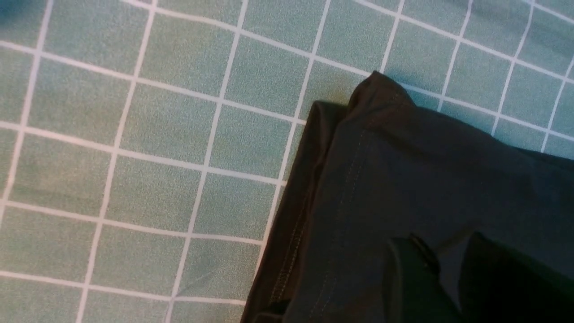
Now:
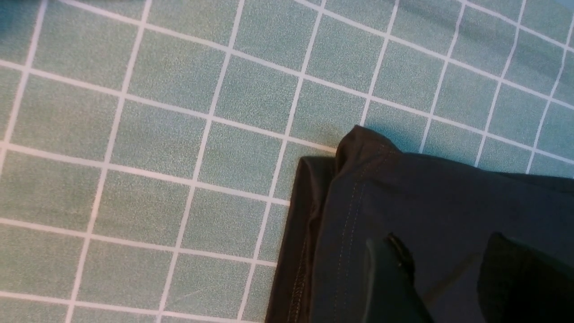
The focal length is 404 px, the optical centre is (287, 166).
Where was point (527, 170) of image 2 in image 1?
[542, 150]
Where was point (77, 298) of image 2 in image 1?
[91, 282]
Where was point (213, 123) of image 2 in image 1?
[224, 106]
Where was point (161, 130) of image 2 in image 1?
[171, 114]
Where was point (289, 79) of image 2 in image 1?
[300, 60]
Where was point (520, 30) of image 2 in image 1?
[534, 8]
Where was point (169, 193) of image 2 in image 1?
[180, 179]
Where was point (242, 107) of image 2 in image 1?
[252, 90]
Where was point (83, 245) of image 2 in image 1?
[95, 230]
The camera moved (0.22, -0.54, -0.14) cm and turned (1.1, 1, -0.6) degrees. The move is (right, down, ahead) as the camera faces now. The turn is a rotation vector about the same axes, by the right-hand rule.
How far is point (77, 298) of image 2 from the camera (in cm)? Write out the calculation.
Same point in image 1: (91, 282)
Lens distortion: small
Corrected for the turn = (91, 282) rotated by (-1.1, -1, 0.6) degrees = (80, 289)
Shift in y = 289 − 298 = -9 px, too small to triangulate
Depth by eye ≈ 22.5 cm
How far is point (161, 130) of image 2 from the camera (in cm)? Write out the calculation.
Same point in image 1: (171, 114)
Lens distortion: small
Corrected for the turn = (171, 114) rotated by (-1.1, -1, 0.6) degrees = (164, 120)
Shift in y = 120 − 130 = -10 px
Pixels from centre = 120 − 166 = -46 px
Depth = (focal length × move down − pixels from centre × move ahead) ÷ shift = (404 × (-0.54) − (-46) × (-0.14)) ÷ (-10) = (-218.16 − 6.44) ÷ (-10) = -224.6 ÷ (-10) = 22.5 cm
